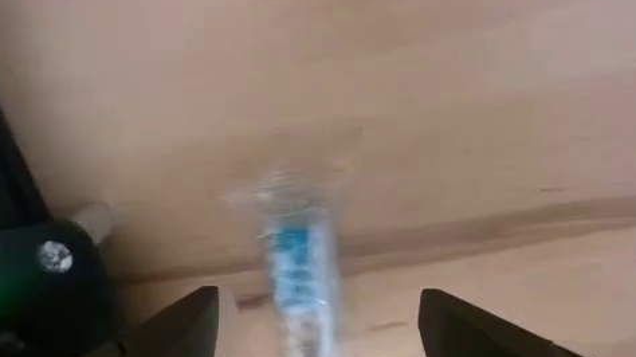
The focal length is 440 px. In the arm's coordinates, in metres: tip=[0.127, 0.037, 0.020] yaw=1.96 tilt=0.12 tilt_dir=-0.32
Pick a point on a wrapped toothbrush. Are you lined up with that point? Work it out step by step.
Wrapped toothbrush: pixel (297, 294)
Going straight down, the gripper lands at: (326, 237)
Offset right in the image ~ -0.010 m
Offset up in the image ~ -0.021 m
Image right, in the arm's axes = (cos(yaw), sin(yaw)) = (cos(1.96), sin(1.96)) = (-0.379, 0.925)
Image up, in the arm's axes = (-sin(yaw), cos(yaw)) = (-0.925, -0.379)
Move = offset right * image right + offset up * image up = -0.010 * (-0.379, 0.925) + (-0.021) * (-0.925, -0.379) = (0.023, -0.001) m
New position = tip + move = (0.127, 0.037) + (0.023, -0.001) = (0.150, 0.036) m
Distance to move = sqrt(0.023**2 + (-0.001)**2) = 0.023 m
Lined up (within 0.02 m)? 0.023 >= 0.02, so no
